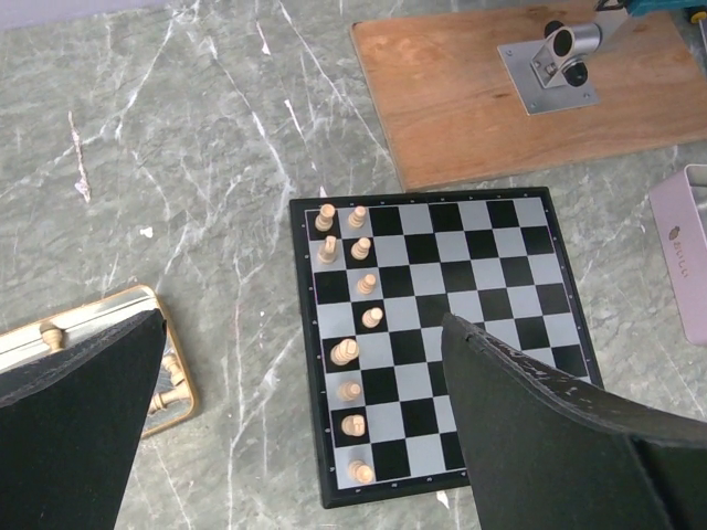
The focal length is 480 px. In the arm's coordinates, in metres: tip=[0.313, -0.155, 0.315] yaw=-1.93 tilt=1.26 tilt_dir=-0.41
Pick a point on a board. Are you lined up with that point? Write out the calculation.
Board: at (472, 275)
Where the gripper would land if it went straight down: (264, 405)
Error right in the picture ~ 0.197 m
Error up in the picture ~ 0.126 m
Picture right, in the arm's axes = (cos(yaw), sin(yaw)) = (cos(-1.93), sin(-1.93)) = (-0.352, -0.936)
Picture up, in the arm's axes = (-sin(yaw), cos(yaw)) = (0.936, -0.352)
Move = error right * picture right + error up * picture up = 0.197 * (-0.352, -0.936) + 0.126 * (0.936, -0.352) = (0.049, -0.229) m
Target = tip + move = (0.313, -0.155) + (0.049, -0.229) = (0.362, -0.384) m
Length of the move = sqrt(0.049**2 + (-0.229)**2) = 0.234 m
Lined up (within 0.02 m)? 0.234 >= 0.02, so no
